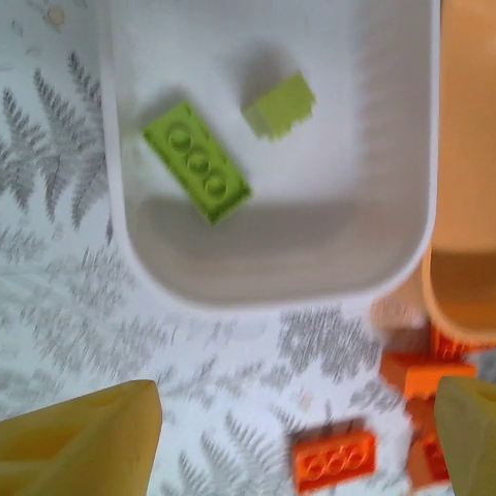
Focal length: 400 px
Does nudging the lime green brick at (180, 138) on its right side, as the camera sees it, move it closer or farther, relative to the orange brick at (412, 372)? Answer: farther
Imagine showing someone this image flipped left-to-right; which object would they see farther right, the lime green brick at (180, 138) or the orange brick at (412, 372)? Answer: the lime green brick
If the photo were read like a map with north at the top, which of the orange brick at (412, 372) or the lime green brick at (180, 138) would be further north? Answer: the lime green brick
